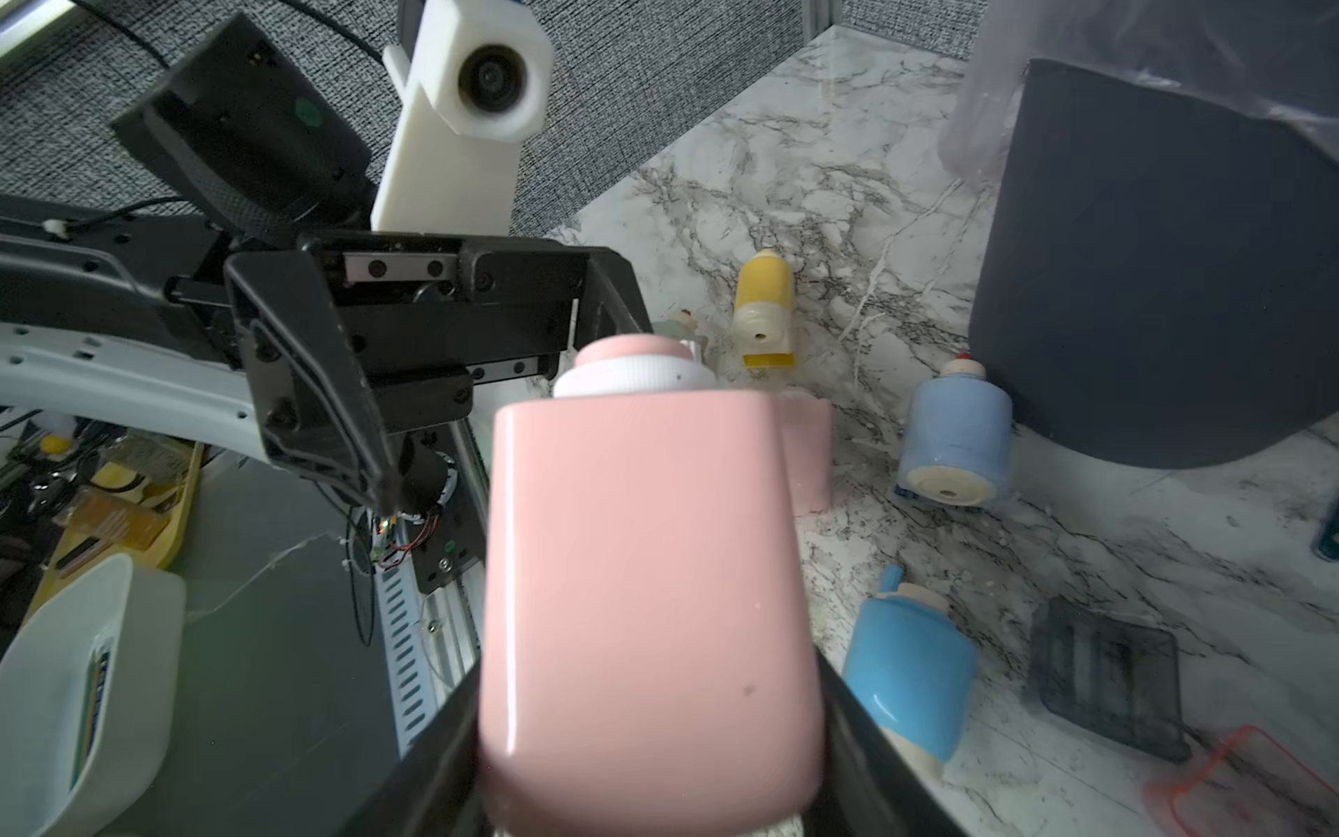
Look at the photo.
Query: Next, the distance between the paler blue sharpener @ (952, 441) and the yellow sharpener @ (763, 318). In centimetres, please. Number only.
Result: 16
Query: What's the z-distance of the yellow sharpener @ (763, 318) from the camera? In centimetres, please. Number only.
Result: 37
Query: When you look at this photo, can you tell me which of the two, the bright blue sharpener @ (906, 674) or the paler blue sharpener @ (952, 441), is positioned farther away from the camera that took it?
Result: paler blue sharpener
